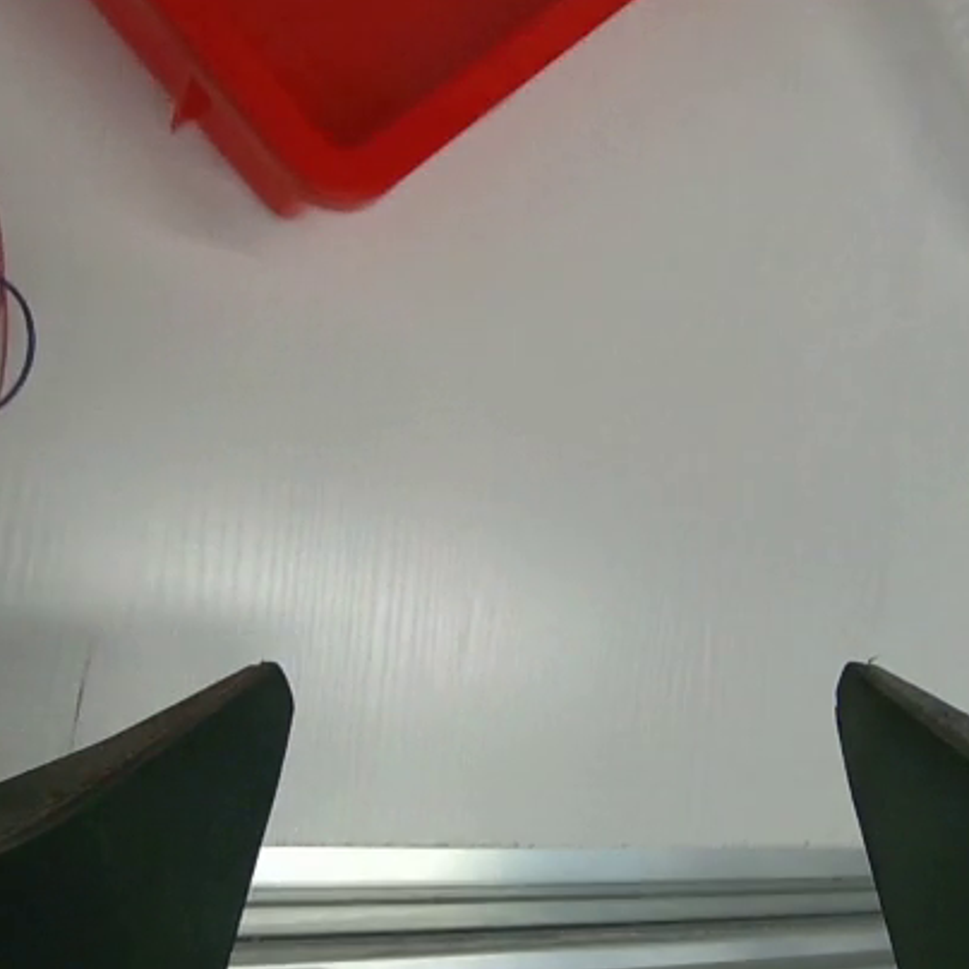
**Question:** As the picture shows it, must the red tray near 327,89 be moved right or left so that it lines up with the unmoving gripper?
**Answer:** Right.

**Question:** Is a 40 centimetres forward movement of the gripper going to undershoot the red tray near 327,89 with the fingertips? Write 1 for yes and 0 for no.
**Answer:** 0

